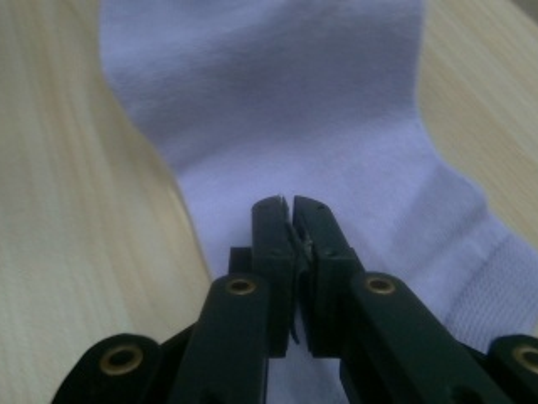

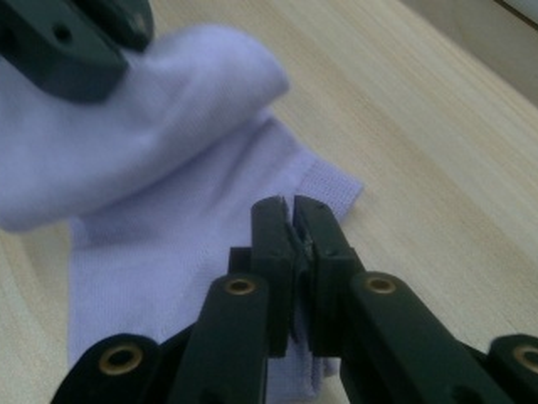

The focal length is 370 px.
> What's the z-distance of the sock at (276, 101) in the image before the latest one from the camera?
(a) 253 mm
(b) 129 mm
b
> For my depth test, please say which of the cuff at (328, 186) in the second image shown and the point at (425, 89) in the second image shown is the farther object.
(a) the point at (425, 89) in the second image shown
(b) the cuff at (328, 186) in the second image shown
a
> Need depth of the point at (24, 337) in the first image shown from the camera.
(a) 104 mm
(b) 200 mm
a
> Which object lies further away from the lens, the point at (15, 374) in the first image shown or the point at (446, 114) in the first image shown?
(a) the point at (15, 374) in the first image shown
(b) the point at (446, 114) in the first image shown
b
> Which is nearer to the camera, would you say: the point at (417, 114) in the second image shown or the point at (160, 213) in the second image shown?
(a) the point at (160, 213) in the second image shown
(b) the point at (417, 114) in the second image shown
a
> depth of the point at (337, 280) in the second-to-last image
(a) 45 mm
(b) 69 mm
b
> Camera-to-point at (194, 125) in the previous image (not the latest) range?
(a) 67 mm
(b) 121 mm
b
